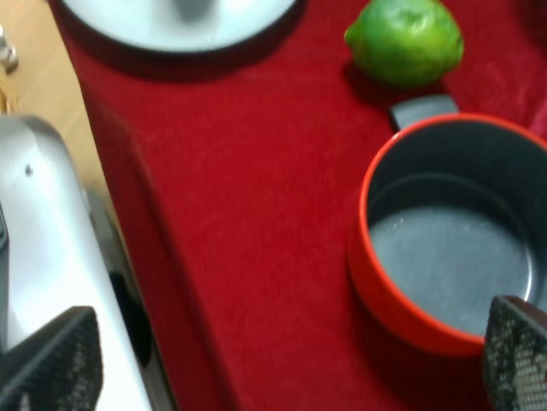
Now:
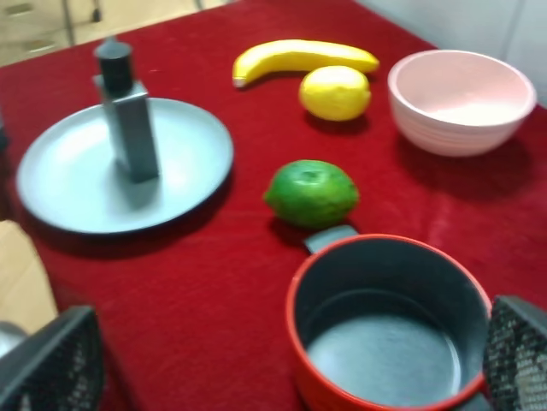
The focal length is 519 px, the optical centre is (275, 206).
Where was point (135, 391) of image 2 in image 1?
[175, 242]
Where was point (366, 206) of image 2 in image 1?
[465, 66]
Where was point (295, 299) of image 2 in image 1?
[371, 185]
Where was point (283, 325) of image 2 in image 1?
[343, 199]
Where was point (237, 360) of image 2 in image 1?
[287, 229]
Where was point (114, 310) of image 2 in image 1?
[156, 146]
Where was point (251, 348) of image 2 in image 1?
[304, 219]
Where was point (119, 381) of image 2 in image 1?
[158, 227]
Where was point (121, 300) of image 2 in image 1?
[165, 136]
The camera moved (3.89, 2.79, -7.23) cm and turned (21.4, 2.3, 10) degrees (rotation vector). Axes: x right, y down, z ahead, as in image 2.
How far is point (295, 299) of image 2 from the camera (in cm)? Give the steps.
Match in image 1: (371, 185)
Lens distortion: small
With the camera's turn undone = (371, 185) rotated by (-21.4, -2.3, -10) degrees = (366, 368)
Parallax in x = 366 − 295 = 71 px
Pixels from centre = 366 − 275 = 91 px
Depth = (focal length × move right − pixels from centre × move ahead) / parallax = (519 × 3.89 − 91 × (-7.23)) / 71 = (2018.91 − (-657.93)) / 71 = 2676.84 / 71 = 37.7 cm
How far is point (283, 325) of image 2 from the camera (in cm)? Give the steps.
Match in image 1: (343, 199)
Lens distortion: small
With the camera's turn undone = (343, 199) rotated by (-21.4, -2.3, -10) degrees = (341, 389)
Parallax in y = 389 − 325 = 64 px
Pixels from centre = 389 − 206 = 183 px
Depth = (focal length × move down − pixels from centre × move ahead) / parallax = (519 × 2.79 − 183 × (-7.23)) / 64 = (1448.01 − (-1323.09)) / 64 = 2771.1 / 64 = 43.3 cm
